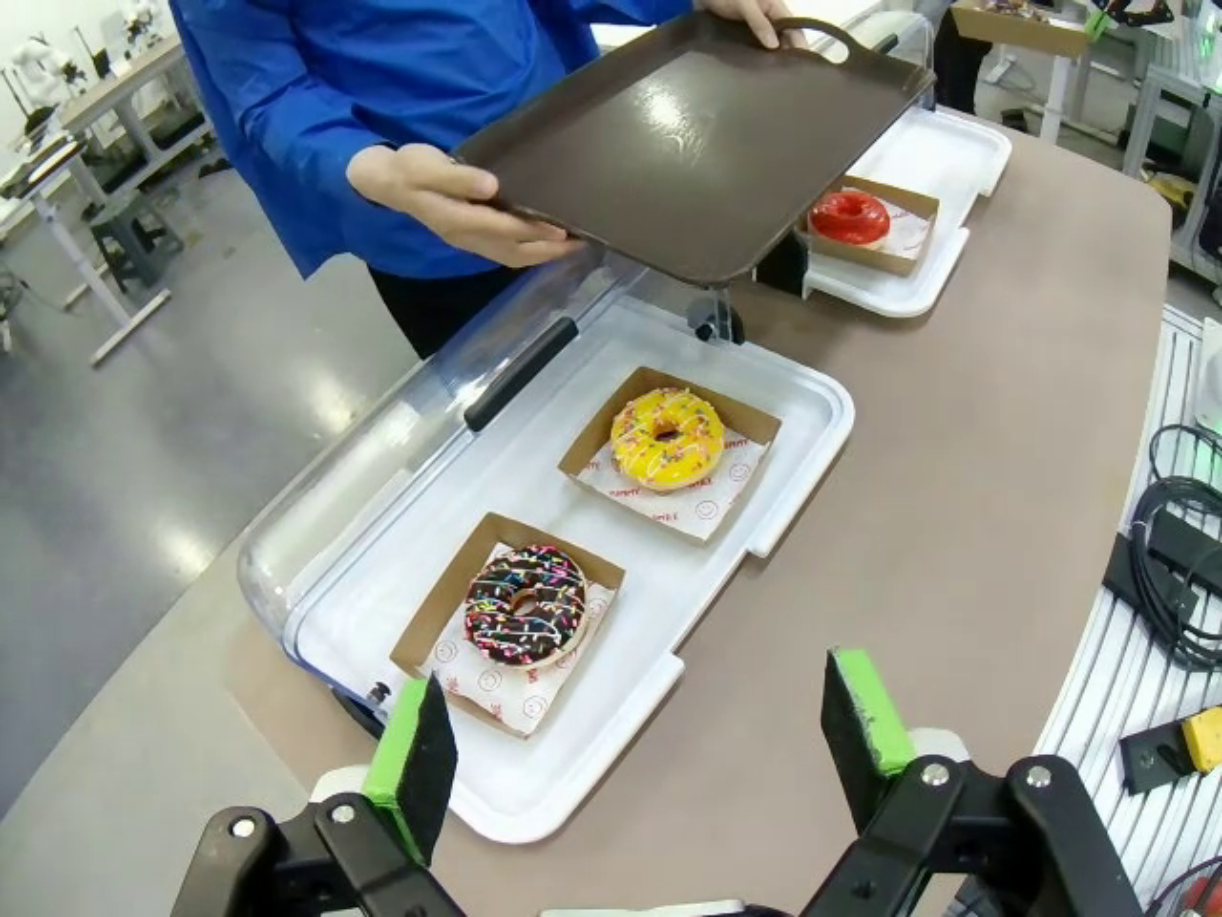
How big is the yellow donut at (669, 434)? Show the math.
Physical size ≈ 9.0 cm
Opposite edges: (617, 461), (716, 417)
Size in pixels = sqrt((716 - 617)^2 + (461 - 417)^2) = 108 px
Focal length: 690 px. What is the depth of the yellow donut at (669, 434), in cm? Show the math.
Distance from the camera = focal length * physical size / size in pixels = 690 * 9.0 / 108 = 57.5 cm
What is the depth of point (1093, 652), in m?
0.56
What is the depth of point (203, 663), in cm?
156.2
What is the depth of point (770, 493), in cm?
54.4
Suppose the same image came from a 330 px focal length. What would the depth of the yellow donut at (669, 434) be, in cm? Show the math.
Distance from the camera = focal length * physical size / size in pixels = 330 * 9.0 / 108 = 27.5 cm
